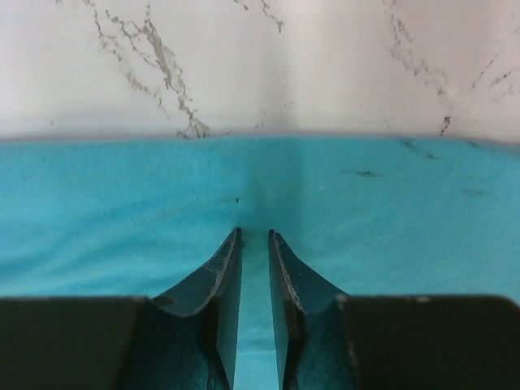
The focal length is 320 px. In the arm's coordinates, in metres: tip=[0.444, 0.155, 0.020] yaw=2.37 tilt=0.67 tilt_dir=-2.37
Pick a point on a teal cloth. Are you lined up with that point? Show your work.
Teal cloth: at (391, 215)
Spot straight below the gripper: (254, 238)
Offset right in the image: about 0.065 m
Offset up in the image: about 0.011 m
Image right, in the arm's axes = (cos(yaw), sin(yaw)) = (cos(2.37), sin(2.37)) = (-0.717, 0.697)
Image up, in the arm's axes = (-sin(yaw), cos(yaw)) = (-0.697, -0.717)
Move = offset right * image right + offset up * image up = 0.065 * (-0.717, 0.697) + 0.011 * (-0.697, -0.717) = (-0.054, 0.037) m
Goal = tip + move = (0.444, 0.155) + (-0.054, 0.037) = (0.390, 0.192) m
Length of the move = sqrt((-0.054)^2 + 0.037^2) = 0.065 m
Lined up (within 0.02 m)? 0.065 >= 0.02, so no
